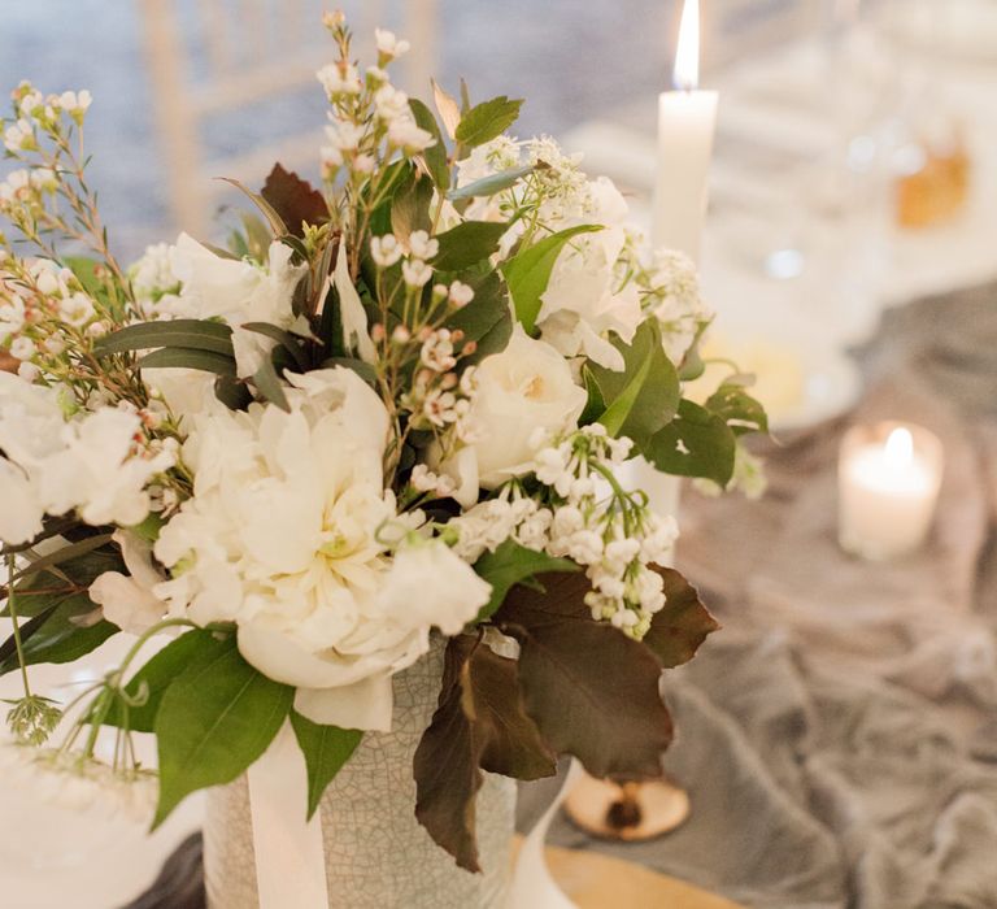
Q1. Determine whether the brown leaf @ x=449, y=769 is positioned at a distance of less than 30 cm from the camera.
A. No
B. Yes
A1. A

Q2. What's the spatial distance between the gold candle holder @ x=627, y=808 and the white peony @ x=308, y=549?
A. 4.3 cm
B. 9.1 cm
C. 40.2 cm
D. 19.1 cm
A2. C

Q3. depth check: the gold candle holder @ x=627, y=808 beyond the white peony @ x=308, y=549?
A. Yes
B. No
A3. A

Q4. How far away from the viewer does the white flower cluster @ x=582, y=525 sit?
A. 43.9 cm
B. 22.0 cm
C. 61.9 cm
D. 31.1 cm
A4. C

